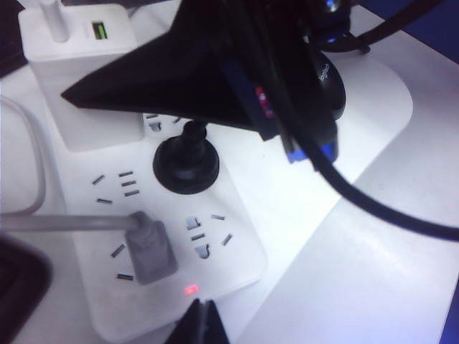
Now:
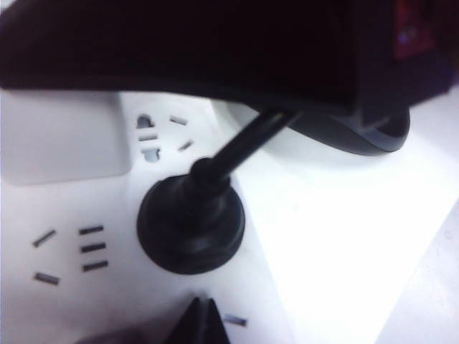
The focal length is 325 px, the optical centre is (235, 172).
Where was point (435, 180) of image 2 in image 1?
[355, 150]
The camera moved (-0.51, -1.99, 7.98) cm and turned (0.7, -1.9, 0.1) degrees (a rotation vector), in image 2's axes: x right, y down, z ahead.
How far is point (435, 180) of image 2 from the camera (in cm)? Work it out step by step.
Match in image 1: (355, 150)
Lens distortion: small
Without the rotation = (355, 150) rotated by (-0.7, 1.9, -0.1) degrees = (367, 154)
Shift in x = 367 − 435 = -68 px
Pixels from centre = 367 − 235 = 132 px
Depth = (focal length × move right − pixels from centre × move ahead) ÷ shift = (325 × (-0.51) − 132 × 7.98) ÷ (-68) = (-165.75 − 1053.36) ÷ (-68) = -1219.11 ÷ (-68) = 17.9 cm
